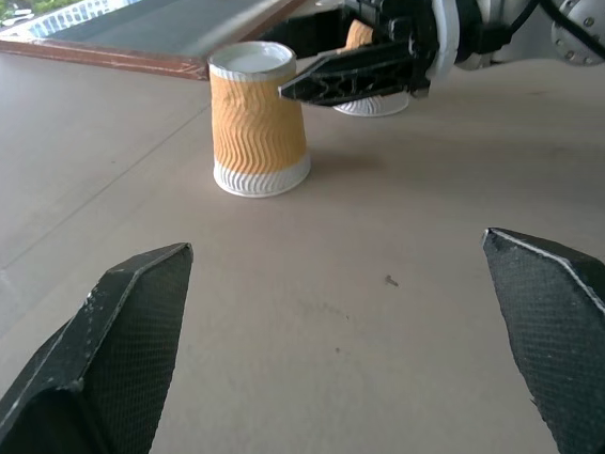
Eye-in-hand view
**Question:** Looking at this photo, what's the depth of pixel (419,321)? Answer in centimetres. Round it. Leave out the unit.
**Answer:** 22

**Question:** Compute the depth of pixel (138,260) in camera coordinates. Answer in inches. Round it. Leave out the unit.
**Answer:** 3

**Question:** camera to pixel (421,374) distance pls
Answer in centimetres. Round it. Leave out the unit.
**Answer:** 20

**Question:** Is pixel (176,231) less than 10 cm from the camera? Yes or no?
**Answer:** No

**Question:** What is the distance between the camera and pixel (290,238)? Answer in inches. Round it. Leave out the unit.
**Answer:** 10

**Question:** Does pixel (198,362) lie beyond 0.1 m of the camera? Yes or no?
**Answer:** Yes

